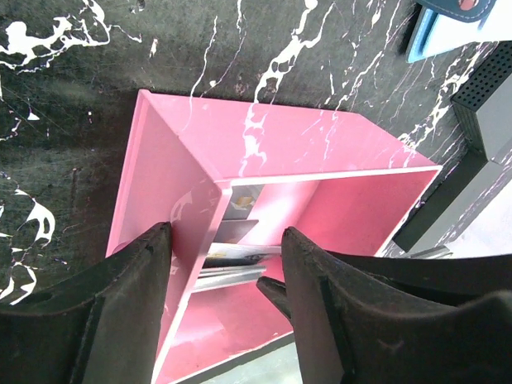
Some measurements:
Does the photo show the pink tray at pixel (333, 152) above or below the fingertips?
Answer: Above
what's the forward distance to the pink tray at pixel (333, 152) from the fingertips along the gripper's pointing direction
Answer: ~4.1 cm
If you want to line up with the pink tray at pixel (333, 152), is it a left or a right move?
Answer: Right
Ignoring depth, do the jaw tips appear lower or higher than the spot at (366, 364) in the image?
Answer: Higher
